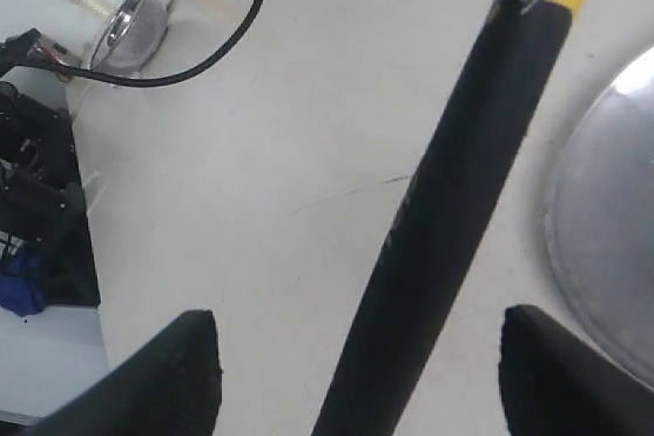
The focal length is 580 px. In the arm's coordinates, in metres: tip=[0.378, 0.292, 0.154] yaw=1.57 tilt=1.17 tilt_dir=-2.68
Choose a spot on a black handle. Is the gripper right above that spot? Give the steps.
Black handle: at (450, 248)
Where the gripper would land: (394, 361)
Error right in the image ~ 0.020 m
Error up in the image ~ 0.019 m
Image right, in the arm's axes = (cos(yaw), sin(yaw)) = (cos(1.57), sin(1.57)) = (0.001, 1.000)
Image up, in the arm's axes = (-sin(yaw), cos(yaw)) = (-1.000, 0.001)
Move = error right * image right + error up * image up = 0.020 * (0.001, 1.000) + 0.019 * (-1.000, 0.001) = (-0.019, 0.020) m
New position = tip + move = (0.378, 0.292) + (-0.019, 0.020) = (0.359, 0.312) m
Length of the move = sqrt((-0.019)**2 + 0.020**2) = 0.028 m
Lined up (within 0.02 m)? 0.028 >= 0.02, so no
